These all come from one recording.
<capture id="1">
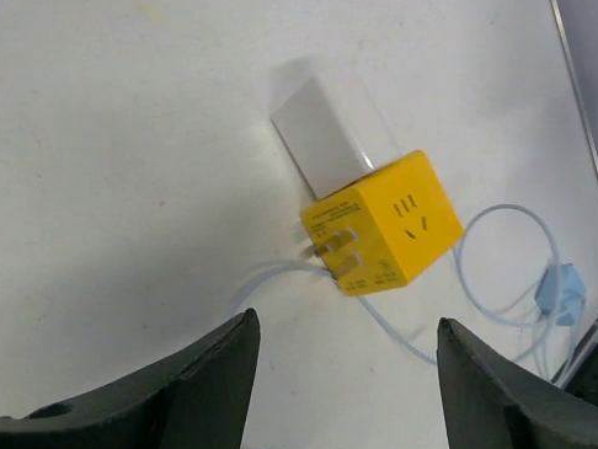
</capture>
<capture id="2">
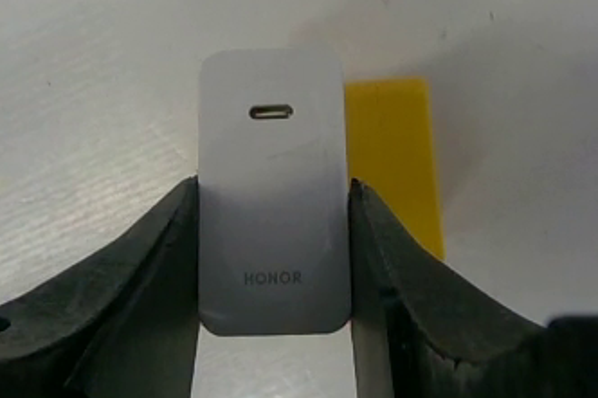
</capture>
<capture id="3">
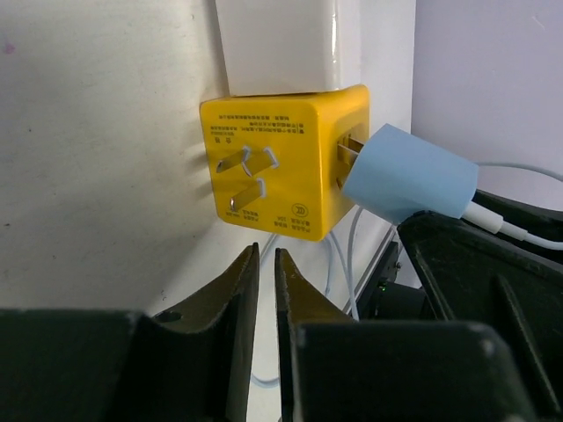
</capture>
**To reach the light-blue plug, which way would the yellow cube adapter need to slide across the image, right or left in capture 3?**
right

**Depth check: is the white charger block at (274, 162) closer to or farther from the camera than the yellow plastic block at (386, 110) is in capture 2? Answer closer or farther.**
closer

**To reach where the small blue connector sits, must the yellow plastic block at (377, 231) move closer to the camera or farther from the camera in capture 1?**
farther

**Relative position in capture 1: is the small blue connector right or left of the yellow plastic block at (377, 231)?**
right

